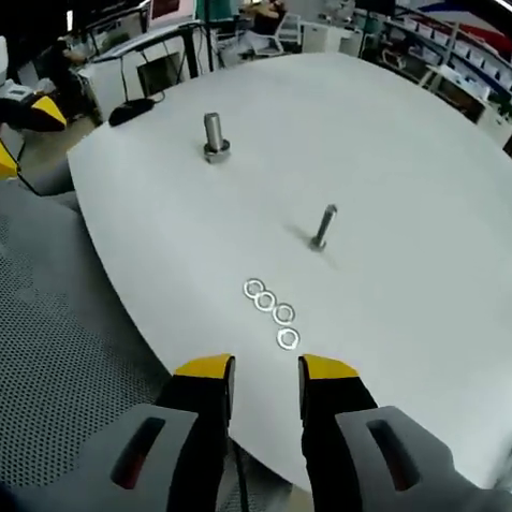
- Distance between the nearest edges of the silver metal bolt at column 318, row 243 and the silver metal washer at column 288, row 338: 3.1 inches
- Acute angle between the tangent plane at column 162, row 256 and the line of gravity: 90°
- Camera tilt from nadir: 27°
